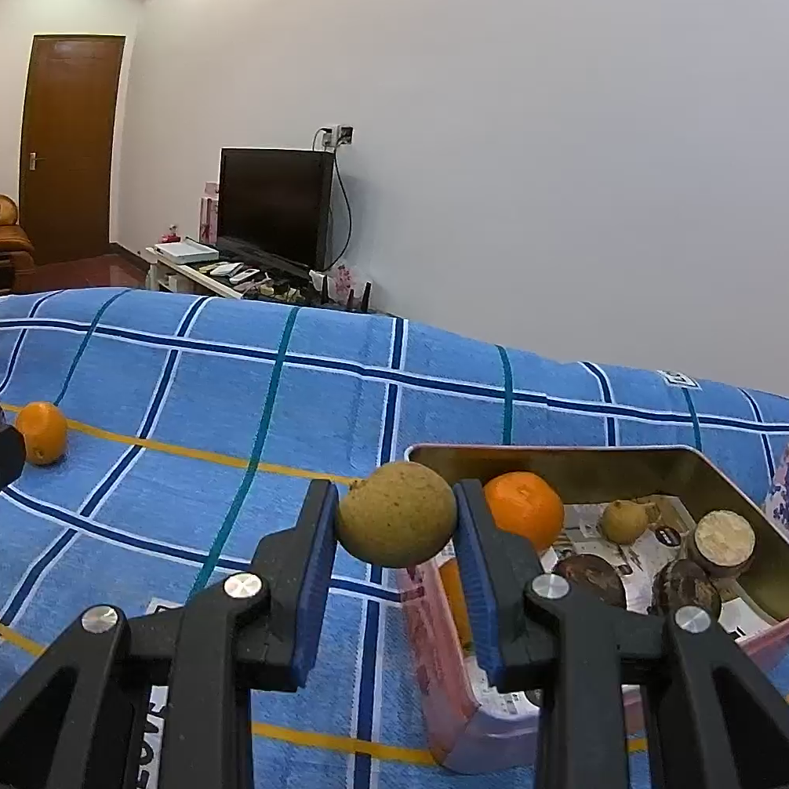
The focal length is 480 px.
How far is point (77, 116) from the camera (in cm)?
312.2
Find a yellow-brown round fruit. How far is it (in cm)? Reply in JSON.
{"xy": [395, 518], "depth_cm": 10.3}
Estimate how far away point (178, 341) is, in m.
0.324
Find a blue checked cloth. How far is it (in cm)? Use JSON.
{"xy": [265, 394], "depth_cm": 30.9}
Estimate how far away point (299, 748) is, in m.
0.128
